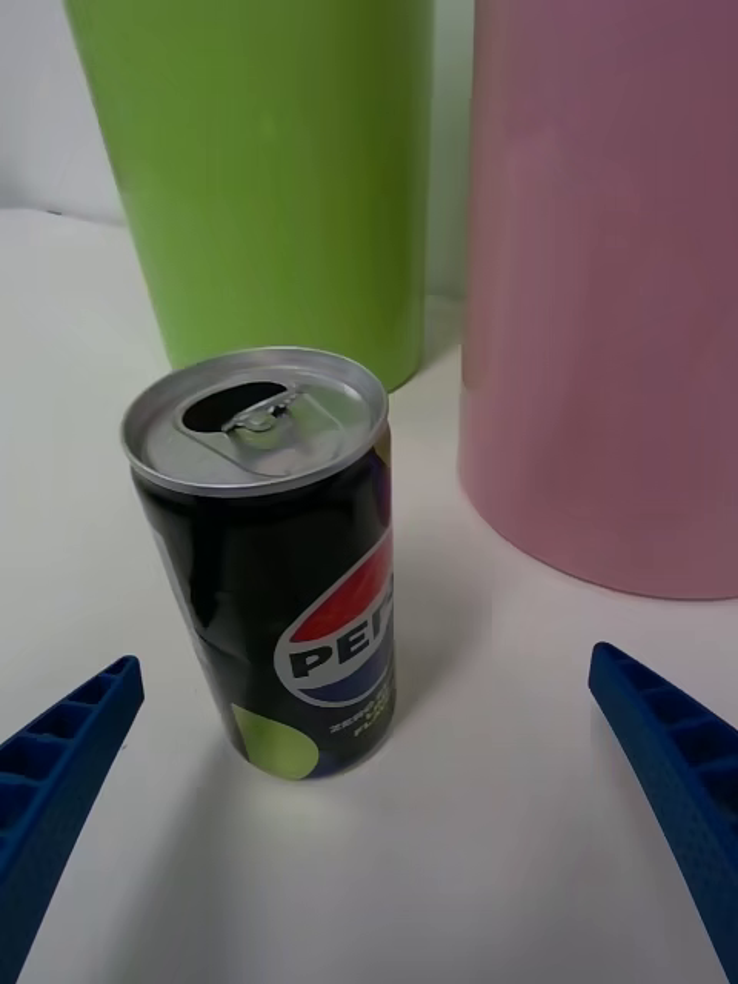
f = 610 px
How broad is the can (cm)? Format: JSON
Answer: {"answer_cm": 4.7}
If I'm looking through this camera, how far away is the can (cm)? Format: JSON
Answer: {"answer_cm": 10.5}
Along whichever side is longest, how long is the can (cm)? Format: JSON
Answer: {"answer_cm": 11.1}
